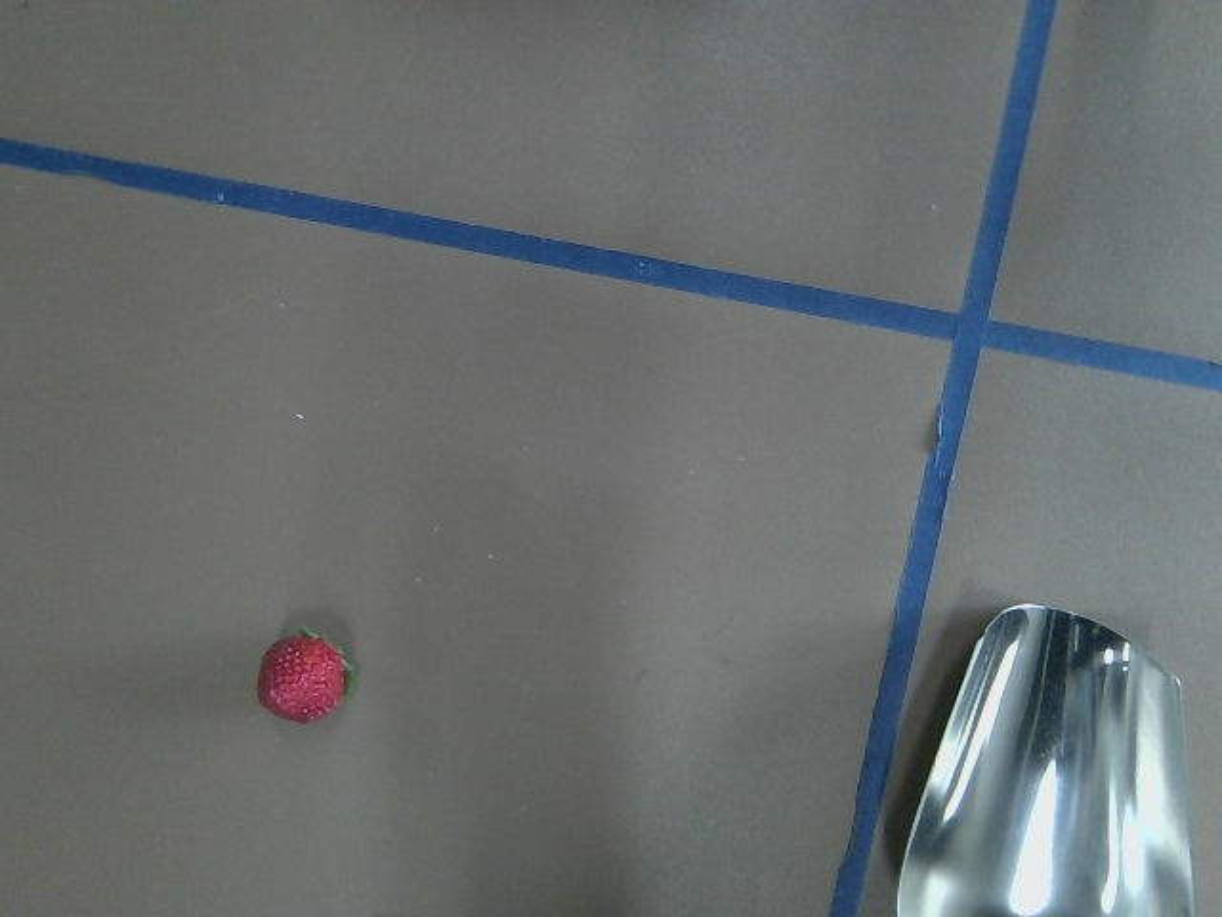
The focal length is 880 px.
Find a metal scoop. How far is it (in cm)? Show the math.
Pixel: (1041, 763)
Edge pixels: (934, 760), (1186, 760)
Span in the image = 1186 - 934 = 252 px
Physical span ≈ 8.6 cm
Distance = focal length × physical span / span in the image = 880 × 8.6 / 252 = 30.0 cm
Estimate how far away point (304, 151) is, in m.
0.335
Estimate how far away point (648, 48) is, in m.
0.325
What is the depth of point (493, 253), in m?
0.331
